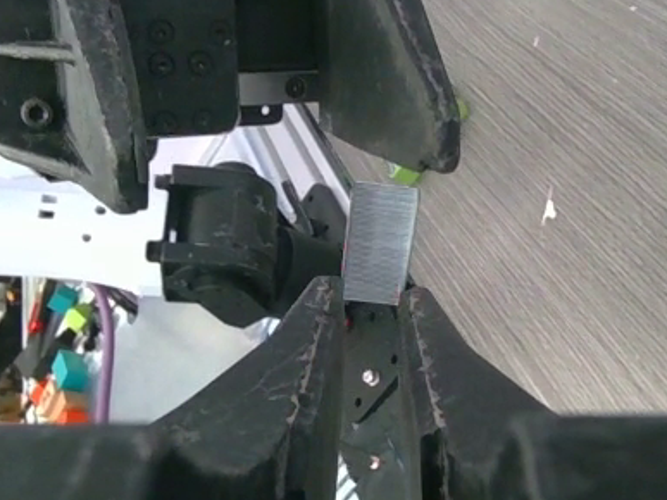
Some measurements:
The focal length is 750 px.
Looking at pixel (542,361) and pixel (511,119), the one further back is pixel (511,119).
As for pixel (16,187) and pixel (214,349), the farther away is pixel (214,349).
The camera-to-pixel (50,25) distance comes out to 17.3 cm.
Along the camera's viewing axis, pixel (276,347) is 10.7 cm out.
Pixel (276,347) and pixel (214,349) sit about 58.5 cm from each other.
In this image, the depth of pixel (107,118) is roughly 12.2 cm.
